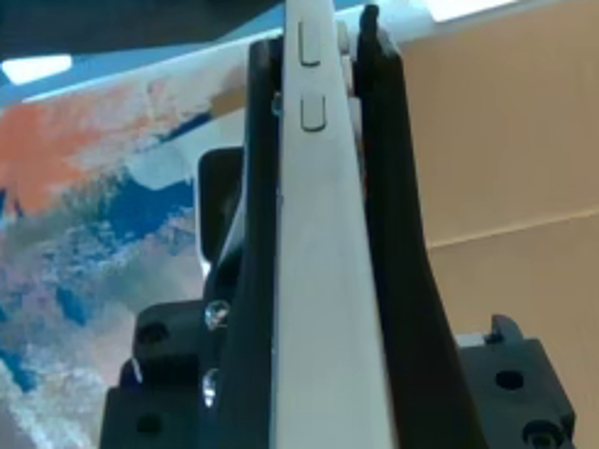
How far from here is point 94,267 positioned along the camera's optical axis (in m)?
0.876

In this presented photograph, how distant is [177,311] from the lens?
0.184 meters

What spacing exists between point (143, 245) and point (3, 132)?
0.746ft

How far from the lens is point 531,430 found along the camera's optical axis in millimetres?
162

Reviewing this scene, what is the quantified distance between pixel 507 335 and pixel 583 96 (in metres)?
0.613

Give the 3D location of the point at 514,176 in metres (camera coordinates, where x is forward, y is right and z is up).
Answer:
(0.757, 0.207, 0.045)

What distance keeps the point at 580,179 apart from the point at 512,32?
15.9cm

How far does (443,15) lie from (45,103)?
45.5 cm

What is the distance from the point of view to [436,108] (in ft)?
2.587

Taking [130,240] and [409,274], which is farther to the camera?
[130,240]

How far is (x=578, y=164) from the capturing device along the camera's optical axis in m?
0.741

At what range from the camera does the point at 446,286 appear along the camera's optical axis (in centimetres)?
76.4

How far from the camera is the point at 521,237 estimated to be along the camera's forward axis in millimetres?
748

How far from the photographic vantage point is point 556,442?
0.159m

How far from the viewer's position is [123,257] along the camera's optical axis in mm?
865

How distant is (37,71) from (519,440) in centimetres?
84.1

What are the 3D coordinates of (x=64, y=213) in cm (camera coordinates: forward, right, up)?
(89.4, -26.0, 1.1)

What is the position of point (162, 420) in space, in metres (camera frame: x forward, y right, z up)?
(0.173, -0.030, -0.043)

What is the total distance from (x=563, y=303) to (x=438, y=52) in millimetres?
276
